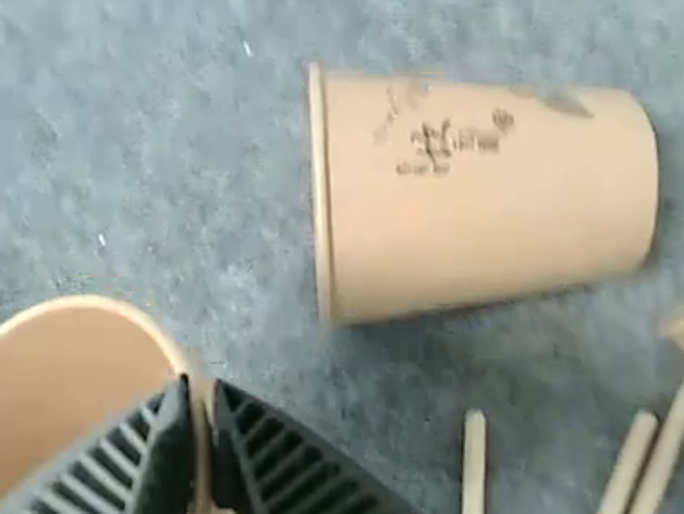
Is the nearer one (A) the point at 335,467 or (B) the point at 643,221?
(A) the point at 335,467

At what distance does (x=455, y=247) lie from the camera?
0.762ft

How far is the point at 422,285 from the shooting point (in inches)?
9.38

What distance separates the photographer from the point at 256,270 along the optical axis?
283 millimetres

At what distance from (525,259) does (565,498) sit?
0.233 ft

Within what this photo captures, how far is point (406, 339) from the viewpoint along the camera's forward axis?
0.266 m

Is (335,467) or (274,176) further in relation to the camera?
(274,176)

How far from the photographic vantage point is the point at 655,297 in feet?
0.852

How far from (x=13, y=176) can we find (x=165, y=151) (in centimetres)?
6.4

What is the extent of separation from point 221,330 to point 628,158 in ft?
0.451

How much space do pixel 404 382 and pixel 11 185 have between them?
0.171 m

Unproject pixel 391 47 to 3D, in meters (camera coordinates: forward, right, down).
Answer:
(0.303, 0.018, -0.075)

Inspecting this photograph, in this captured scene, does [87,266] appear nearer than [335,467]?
No

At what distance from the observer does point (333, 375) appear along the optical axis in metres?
0.264

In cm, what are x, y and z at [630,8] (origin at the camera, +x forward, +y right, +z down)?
(29.8, 9.8, -8.5)

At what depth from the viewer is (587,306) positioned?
0.856ft

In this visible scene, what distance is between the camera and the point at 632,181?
0.238 meters

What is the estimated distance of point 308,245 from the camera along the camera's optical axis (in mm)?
284

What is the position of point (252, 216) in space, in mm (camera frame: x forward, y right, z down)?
(290, -32, -14)

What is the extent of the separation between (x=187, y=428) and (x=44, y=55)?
9.90 inches

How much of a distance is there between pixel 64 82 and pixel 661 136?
8.67 inches
